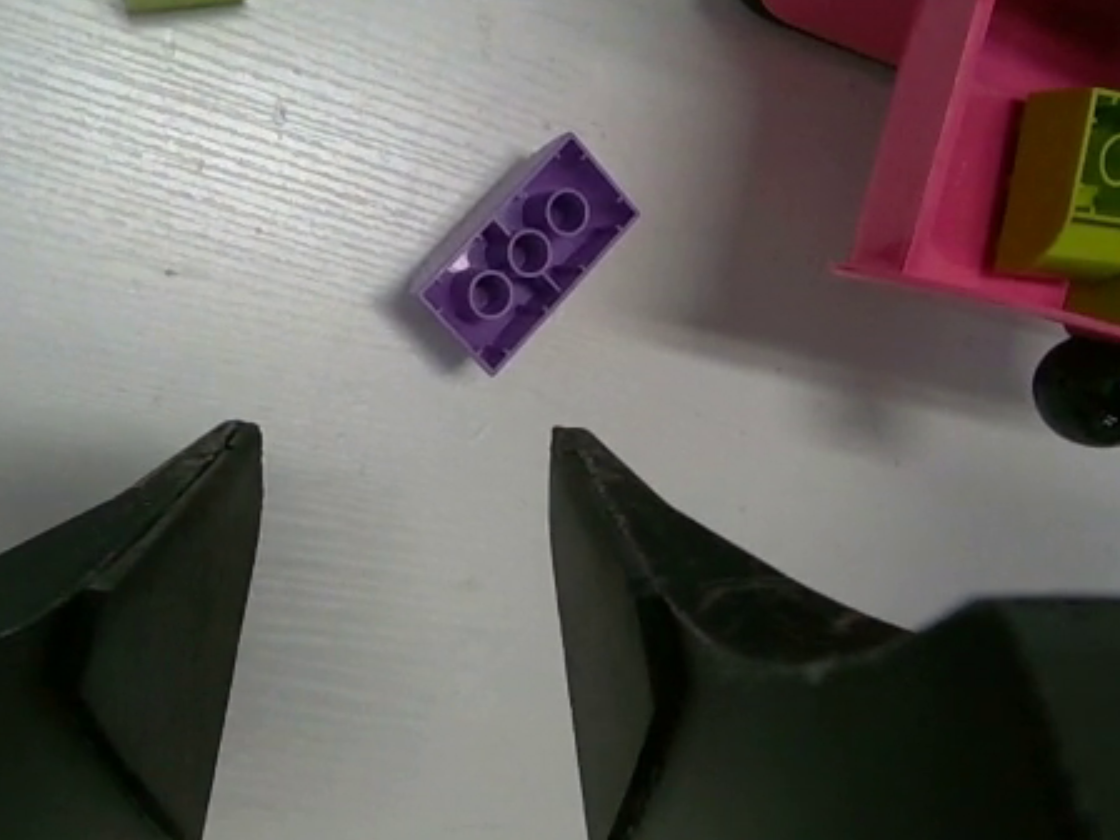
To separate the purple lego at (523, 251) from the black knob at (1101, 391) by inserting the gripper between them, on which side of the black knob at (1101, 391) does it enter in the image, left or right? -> left
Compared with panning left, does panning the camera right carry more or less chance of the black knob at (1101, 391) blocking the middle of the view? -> more
